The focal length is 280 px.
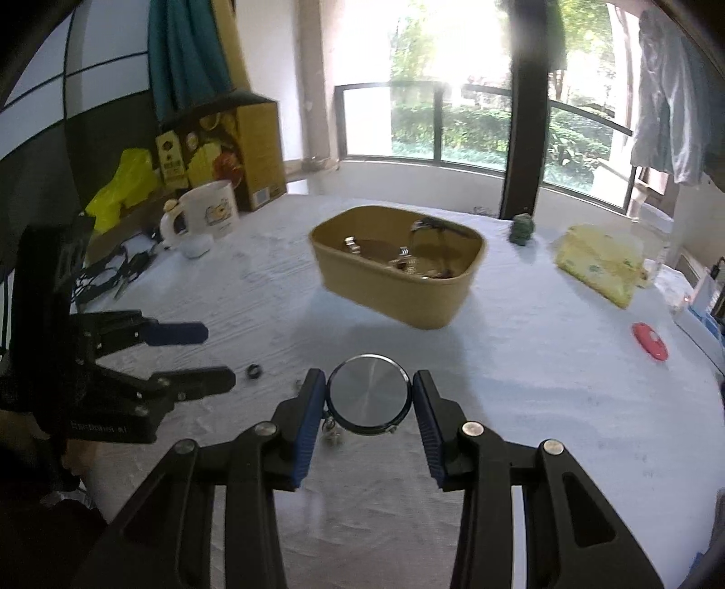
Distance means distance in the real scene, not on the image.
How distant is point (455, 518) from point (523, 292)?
9.17 inches

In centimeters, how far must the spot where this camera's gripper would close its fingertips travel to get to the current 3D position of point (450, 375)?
9.2

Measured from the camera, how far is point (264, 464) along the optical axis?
66 millimetres

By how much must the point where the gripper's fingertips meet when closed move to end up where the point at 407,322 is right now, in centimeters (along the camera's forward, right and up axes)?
(11.0, 3.5, 2.0)

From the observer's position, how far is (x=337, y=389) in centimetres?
11.2

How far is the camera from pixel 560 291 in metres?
0.263

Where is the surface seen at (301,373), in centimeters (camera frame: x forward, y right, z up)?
(20.6, -5.0, -5.4)

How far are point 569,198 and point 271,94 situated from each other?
208.8 centimetres

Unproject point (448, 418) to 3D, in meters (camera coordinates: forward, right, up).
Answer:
(0.084, 0.028, -0.038)

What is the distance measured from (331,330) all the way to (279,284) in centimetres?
9.8

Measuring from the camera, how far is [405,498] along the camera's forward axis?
0.129 m

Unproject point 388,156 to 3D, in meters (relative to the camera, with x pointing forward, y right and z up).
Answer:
(1.900, 0.166, 1.114)

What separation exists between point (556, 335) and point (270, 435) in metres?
0.248

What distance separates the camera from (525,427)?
6.03 inches

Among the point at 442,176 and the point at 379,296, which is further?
the point at 442,176

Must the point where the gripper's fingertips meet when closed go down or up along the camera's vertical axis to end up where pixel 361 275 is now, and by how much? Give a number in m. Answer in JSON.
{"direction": "up", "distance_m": 0.061}

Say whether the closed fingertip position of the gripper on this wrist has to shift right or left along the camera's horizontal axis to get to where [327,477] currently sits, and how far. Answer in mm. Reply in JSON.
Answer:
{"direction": "left", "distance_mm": 24}

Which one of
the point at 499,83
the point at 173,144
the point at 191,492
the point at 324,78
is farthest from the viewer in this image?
the point at 324,78

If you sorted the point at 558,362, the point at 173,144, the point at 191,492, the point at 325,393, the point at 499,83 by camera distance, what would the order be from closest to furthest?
the point at 191,492
the point at 325,393
the point at 558,362
the point at 173,144
the point at 499,83

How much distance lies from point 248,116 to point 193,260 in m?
0.280

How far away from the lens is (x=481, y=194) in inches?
66.24

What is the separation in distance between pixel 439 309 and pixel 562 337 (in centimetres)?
12.5

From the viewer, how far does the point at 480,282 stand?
284 millimetres

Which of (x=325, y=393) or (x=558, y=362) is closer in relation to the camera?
(x=325, y=393)

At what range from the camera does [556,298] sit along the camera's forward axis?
253mm

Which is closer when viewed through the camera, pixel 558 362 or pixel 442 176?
pixel 558 362

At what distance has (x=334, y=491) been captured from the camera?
0.135 metres
